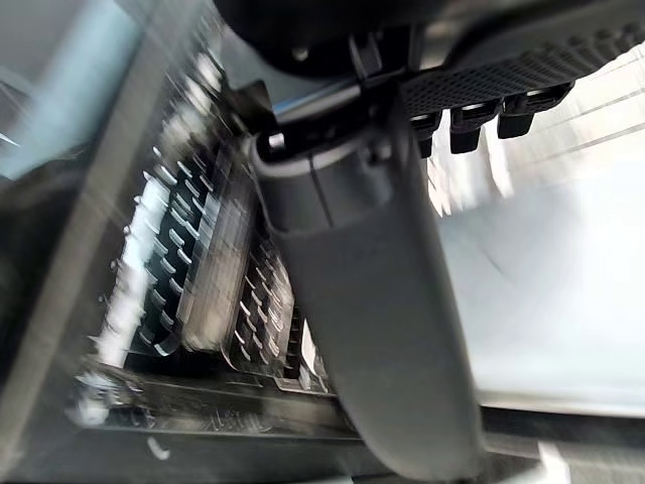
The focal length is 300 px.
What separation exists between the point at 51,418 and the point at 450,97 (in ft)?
0.503

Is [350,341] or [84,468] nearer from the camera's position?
[350,341]

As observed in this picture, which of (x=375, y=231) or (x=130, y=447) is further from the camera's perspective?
(x=130, y=447)

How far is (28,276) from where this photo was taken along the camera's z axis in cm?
10.2

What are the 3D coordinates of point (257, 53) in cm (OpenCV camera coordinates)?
(-1.1, -3.1, 4.9)

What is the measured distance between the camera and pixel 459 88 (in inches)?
2.47

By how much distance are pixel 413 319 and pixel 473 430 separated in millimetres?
39

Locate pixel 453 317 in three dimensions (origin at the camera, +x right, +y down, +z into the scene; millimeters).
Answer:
(28, 16, 69)

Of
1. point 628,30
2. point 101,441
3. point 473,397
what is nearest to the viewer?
point 628,30

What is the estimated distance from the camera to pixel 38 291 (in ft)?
0.339

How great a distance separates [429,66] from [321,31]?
0.072 ft

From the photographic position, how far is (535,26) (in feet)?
0.144

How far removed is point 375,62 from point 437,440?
83mm

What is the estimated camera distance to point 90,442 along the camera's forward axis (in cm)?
10.5

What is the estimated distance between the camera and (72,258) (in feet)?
0.367

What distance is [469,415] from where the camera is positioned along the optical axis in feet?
0.246

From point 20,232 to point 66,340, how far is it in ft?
0.132

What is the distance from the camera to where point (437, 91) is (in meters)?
0.063

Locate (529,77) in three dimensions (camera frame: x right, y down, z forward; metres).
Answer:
(0.041, -0.034, 0.061)

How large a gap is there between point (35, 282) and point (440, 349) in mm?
131

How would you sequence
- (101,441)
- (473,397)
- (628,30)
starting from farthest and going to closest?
(101,441) → (473,397) → (628,30)

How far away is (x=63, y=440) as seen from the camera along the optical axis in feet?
0.331

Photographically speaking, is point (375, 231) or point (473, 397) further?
point (473, 397)
